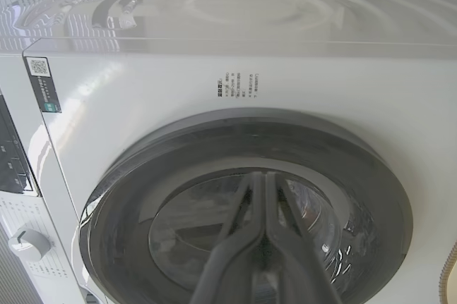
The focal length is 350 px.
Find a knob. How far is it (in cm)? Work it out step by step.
Pixel: (27, 244)
Edges: (15, 233), (43, 256)
Size in the image = √((43 − 15)² + (256 − 233)²) = 36 px
True size ≈ 5.3 cm
Distance = focal length × true size / size in the image = 350 × 5.3 / 36 = 51.5 cm
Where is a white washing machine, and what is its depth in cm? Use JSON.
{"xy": [131, 92], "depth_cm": 39.2}
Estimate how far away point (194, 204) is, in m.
0.523
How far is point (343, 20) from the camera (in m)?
0.535
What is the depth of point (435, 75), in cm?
40.4
